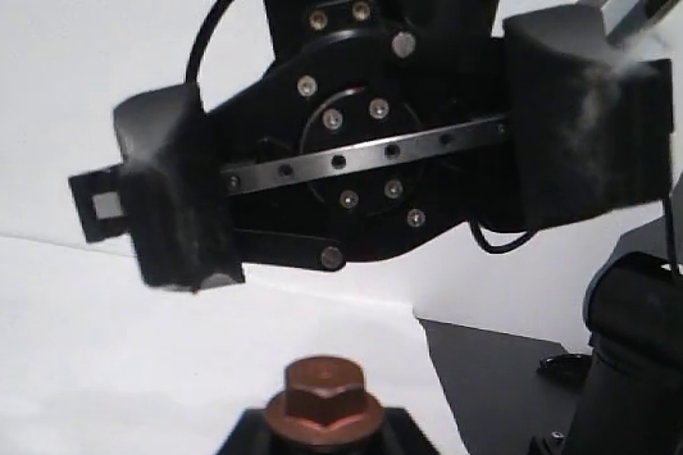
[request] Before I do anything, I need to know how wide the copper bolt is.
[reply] ~19 mm.
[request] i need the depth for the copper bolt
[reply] ~101 mm.
